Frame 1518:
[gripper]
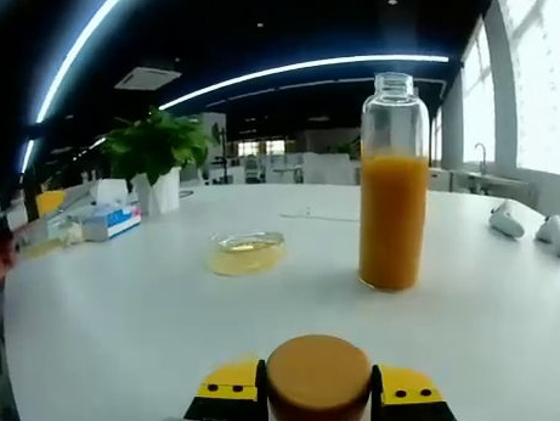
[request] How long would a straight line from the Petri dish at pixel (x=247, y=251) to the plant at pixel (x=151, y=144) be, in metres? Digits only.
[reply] 0.472
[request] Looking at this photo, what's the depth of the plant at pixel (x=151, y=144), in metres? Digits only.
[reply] 0.628
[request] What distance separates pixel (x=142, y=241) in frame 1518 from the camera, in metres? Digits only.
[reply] 0.458
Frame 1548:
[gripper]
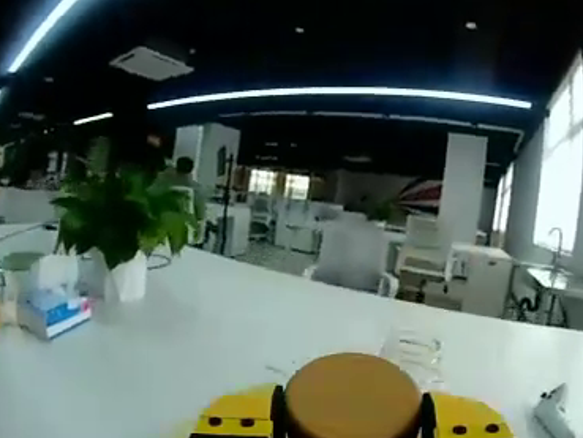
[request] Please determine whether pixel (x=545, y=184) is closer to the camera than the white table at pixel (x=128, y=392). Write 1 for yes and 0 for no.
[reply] 0
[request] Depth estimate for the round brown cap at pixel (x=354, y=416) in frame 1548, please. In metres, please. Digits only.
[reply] 0.083
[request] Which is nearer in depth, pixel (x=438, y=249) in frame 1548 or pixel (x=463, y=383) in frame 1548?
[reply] pixel (x=463, y=383) in frame 1548
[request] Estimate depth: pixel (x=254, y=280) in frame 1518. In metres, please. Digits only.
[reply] 0.275
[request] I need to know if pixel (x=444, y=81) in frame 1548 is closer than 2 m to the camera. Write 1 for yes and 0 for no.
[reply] 0
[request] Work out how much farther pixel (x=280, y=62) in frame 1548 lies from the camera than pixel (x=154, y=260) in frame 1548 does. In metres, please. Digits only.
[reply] 2.699
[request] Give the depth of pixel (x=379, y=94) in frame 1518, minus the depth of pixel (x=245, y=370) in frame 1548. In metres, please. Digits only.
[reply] -0.293
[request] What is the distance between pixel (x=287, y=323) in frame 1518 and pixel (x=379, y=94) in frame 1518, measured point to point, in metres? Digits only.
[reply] 0.222
